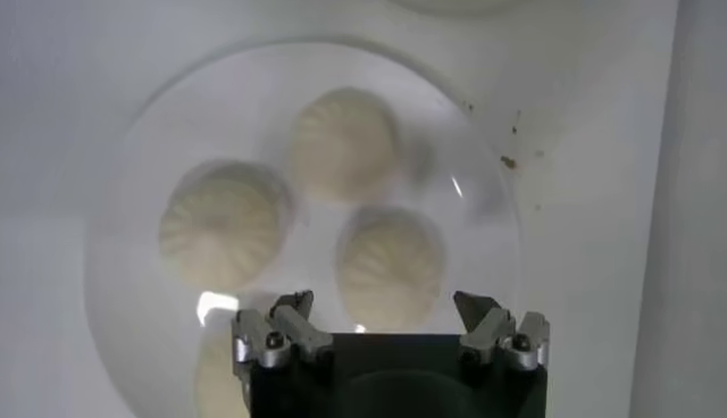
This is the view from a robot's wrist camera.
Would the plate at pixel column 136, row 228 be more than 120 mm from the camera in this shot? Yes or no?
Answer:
yes
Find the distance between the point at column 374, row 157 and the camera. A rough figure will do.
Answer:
roughly 300 mm
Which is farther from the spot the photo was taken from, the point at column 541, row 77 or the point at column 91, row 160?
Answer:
the point at column 541, row 77
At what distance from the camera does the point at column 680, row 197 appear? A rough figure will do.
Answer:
roughly 340 mm
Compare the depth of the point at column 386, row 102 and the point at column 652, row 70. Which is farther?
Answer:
the point at column 652, row 70
